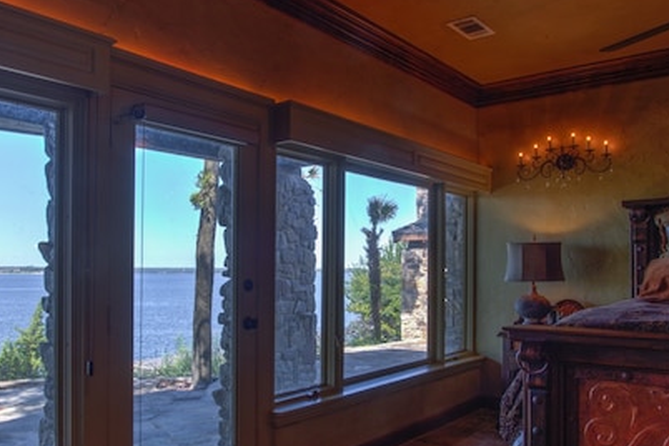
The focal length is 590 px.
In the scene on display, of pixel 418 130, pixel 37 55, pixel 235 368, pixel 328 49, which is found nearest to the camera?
pixel 37 55

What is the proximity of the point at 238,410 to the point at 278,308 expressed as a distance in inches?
23.8

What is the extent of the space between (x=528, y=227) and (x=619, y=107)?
1.11m

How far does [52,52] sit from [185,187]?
82 cm

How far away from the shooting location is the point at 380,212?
13.4ft

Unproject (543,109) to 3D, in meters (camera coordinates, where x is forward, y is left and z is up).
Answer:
(4.85, -1.69, 0.92)

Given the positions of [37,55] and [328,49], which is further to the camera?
[328,49]

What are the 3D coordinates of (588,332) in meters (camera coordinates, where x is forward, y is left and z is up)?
(2.37, -1.03, -0.45)

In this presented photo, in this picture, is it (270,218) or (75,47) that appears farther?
(270,218)

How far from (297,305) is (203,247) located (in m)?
0.76

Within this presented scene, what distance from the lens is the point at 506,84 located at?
16.1ft

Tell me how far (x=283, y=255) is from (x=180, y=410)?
1007 millimetres

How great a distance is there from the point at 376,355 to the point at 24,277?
7.85 feet

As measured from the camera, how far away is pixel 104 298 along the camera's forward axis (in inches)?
90.8

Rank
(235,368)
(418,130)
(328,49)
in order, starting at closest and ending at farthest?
1. (235,368)
2. (328,49)
3. (418,130)

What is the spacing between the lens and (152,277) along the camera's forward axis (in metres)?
2.58

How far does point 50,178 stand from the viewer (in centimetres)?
229

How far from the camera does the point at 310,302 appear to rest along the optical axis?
345cm

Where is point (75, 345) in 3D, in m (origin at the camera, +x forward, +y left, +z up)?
(2.22, 1.00, -0.47)

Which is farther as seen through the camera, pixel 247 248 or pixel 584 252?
pixel 584 252

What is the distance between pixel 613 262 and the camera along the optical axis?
174 inches

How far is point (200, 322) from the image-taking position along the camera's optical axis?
9.15 feet

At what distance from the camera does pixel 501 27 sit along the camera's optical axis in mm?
3816
